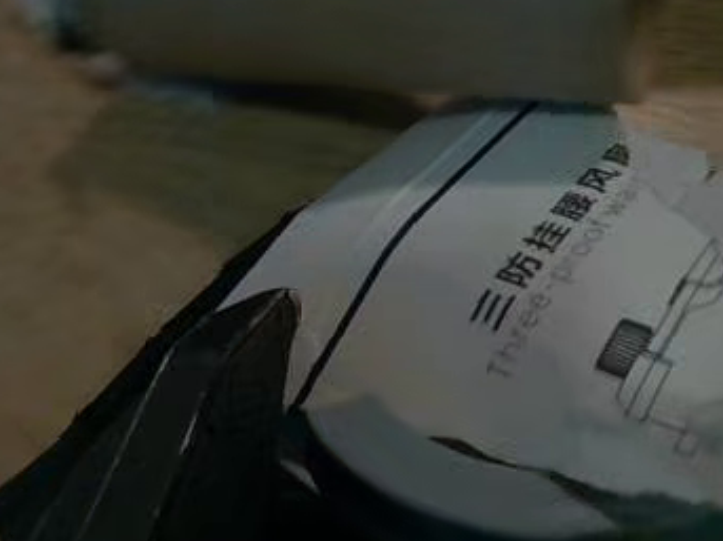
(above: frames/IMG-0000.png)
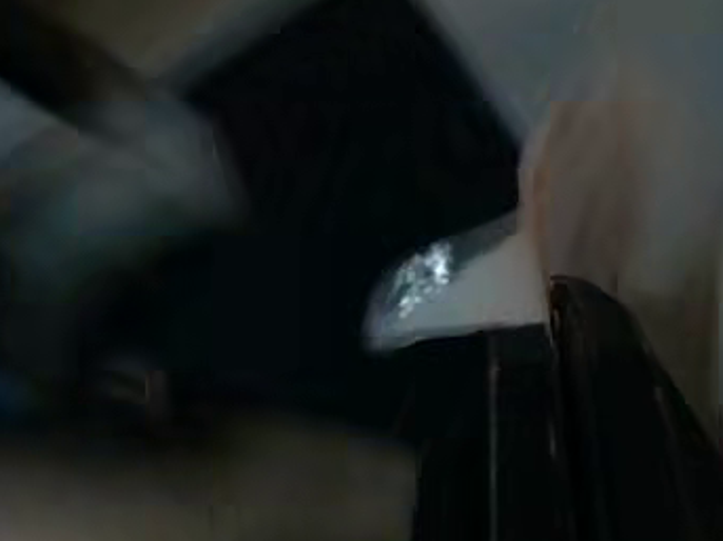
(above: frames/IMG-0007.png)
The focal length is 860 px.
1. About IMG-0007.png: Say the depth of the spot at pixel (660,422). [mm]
78
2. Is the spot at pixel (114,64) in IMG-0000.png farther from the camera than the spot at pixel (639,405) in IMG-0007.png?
yep
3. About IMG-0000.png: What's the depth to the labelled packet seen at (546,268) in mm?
110
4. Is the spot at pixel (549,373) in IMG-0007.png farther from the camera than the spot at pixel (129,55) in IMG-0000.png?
nope
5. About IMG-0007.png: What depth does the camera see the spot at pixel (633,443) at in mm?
75
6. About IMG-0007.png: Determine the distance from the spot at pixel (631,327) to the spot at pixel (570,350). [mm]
11
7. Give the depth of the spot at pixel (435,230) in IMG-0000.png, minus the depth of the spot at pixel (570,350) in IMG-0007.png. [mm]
32
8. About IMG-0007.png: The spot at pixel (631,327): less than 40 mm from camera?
nope
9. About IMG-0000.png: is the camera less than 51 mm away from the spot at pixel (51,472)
nope
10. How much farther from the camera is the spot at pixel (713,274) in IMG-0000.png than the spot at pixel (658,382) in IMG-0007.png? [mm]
20
